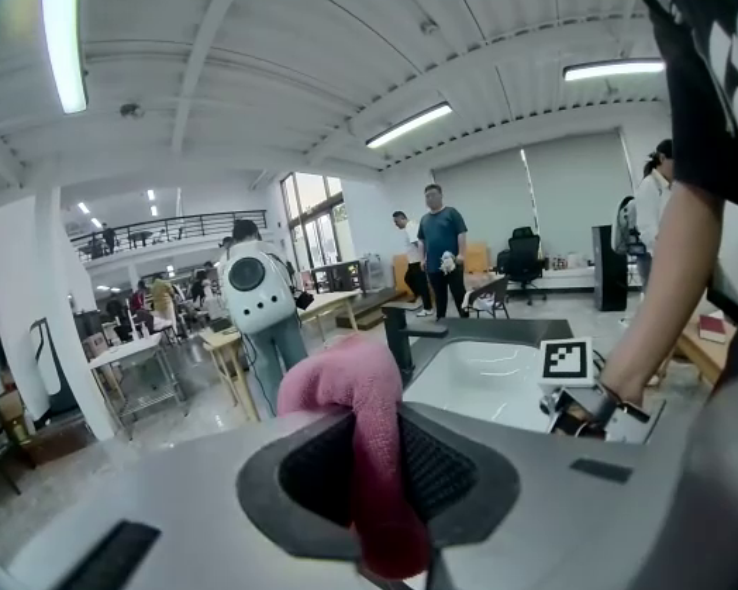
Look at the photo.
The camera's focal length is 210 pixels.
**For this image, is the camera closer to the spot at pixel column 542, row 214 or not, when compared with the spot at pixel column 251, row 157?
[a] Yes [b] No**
b

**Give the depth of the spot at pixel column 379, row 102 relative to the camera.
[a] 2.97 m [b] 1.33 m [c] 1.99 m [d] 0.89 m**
c

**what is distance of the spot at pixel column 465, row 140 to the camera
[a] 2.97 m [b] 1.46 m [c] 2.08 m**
a

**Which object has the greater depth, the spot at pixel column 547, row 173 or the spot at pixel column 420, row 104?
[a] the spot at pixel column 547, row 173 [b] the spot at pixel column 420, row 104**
a

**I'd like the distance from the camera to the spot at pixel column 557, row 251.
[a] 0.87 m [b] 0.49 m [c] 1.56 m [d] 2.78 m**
d

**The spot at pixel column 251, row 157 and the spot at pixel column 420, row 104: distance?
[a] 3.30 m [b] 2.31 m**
b

